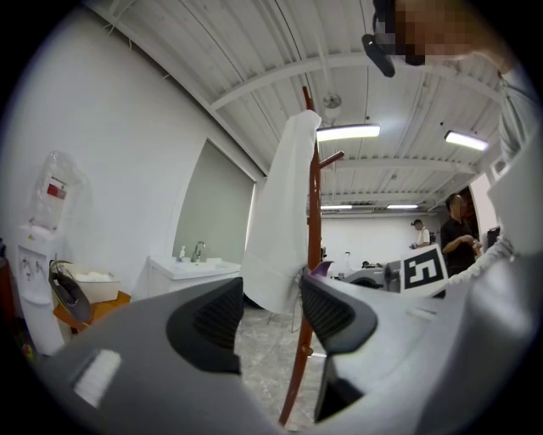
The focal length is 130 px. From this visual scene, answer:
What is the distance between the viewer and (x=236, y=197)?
222.7 centimetres

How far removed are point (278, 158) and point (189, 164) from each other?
1475mm

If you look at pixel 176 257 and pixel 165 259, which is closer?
pixel 165 259

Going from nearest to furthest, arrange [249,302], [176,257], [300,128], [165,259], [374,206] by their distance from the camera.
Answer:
[300,128] < [165,259] < [176,257] < [249,302] < [374,206]

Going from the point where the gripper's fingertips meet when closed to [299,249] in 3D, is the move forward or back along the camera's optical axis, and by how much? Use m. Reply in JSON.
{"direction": "forward", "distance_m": 0.095}

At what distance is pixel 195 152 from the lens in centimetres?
138.4

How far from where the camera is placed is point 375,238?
3.589 meters

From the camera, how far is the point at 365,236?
375.1 cm

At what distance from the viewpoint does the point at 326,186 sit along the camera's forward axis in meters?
3.326

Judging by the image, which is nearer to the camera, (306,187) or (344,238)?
(306,187)

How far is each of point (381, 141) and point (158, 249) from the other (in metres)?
3.392

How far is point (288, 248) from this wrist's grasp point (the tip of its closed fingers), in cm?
10.0

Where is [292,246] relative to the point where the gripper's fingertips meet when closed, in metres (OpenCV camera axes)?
(0.024, -0.002, 0.098)

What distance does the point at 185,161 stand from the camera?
1.267 metres

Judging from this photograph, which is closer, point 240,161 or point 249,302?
point 249,302

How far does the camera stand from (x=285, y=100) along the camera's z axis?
1.319 m

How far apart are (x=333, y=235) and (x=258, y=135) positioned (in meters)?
3.856

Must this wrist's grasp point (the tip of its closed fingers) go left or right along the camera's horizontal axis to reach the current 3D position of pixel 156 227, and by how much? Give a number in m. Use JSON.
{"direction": "left", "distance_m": 1.138}

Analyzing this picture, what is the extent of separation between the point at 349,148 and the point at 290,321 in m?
2.971

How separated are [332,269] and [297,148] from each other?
4673 mm

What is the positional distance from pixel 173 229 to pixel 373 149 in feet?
10.586

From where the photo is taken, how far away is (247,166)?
7.966 ft

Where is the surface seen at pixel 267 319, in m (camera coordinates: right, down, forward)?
(-0.081, 1.494, 1.554)

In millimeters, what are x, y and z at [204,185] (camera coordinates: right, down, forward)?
(-937, -410, 1584)

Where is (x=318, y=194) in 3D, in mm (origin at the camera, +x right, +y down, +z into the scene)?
(124, -57, 336)

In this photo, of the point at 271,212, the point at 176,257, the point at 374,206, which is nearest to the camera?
the point at 271,212

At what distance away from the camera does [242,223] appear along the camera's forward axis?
2.356 metres
